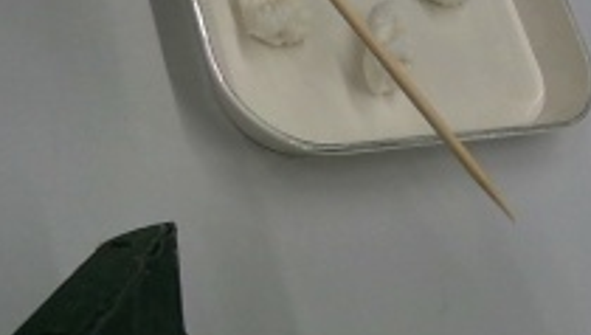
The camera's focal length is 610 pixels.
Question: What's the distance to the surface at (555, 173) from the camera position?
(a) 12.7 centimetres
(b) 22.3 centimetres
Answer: (b) 22.3 centimetres

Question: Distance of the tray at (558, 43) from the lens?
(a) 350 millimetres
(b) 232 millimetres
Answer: (b) 232 millimetres

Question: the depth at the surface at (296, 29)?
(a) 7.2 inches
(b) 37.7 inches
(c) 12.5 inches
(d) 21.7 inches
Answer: (a) 7.2 inches

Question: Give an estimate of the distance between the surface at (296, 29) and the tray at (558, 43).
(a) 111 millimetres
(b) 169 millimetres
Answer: (a) 111 millimetres

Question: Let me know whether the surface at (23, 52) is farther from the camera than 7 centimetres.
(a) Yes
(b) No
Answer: (a) Yes

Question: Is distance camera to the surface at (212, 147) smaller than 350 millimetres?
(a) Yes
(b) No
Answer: (a) Yes

